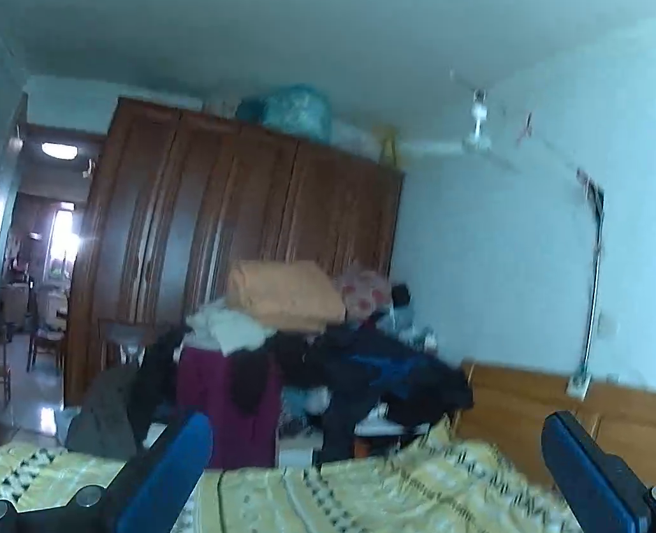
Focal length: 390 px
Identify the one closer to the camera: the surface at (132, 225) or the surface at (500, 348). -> the surface at (500, 348)
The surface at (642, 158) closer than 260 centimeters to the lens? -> yep
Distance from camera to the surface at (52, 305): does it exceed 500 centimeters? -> nope
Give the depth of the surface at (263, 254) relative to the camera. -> 235 centimeters
